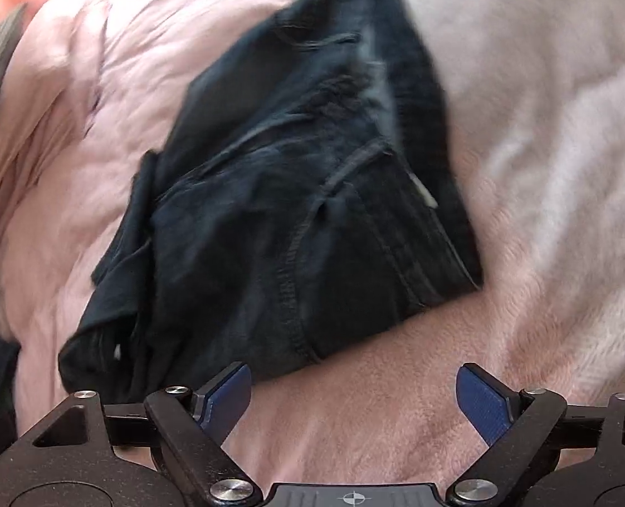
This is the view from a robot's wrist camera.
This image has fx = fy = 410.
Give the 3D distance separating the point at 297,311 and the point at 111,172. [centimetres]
43.7 centimetres

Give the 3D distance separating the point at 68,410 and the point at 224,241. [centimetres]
25.8 centimetres

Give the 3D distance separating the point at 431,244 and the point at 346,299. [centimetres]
7.2 centimetres

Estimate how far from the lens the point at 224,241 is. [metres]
0.331 metres

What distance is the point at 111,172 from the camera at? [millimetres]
576 millimetres

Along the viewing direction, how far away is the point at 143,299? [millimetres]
355 millimetres

